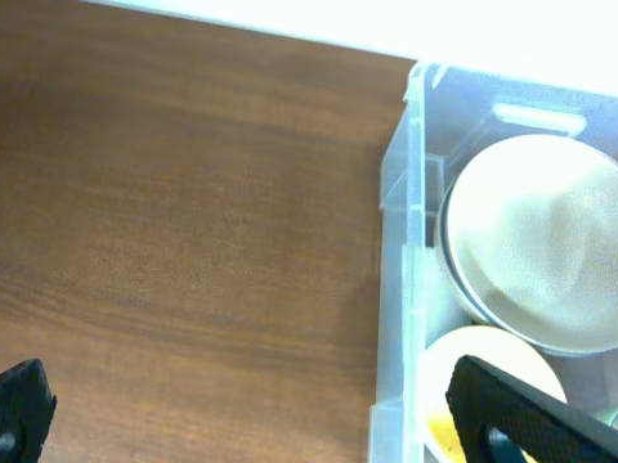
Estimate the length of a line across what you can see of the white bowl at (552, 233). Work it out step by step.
Physical size ~ 20.6 cm
Edge pixels: (551, 135), (551, 353)
Size in the image = 353 - 135 = 218 px
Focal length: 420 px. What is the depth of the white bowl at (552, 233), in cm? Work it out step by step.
Depth = focal length * physical size / size in the image = 420 * 20.6 / 218 = 39.7 cm
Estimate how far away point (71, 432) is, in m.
0.371
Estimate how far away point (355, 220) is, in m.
0.461
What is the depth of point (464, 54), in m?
0.539
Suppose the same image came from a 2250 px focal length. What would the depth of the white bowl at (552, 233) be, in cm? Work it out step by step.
Depth = focal length * physical size / size in the image = 2250 * 20.6 / 218 = 212.6 cm
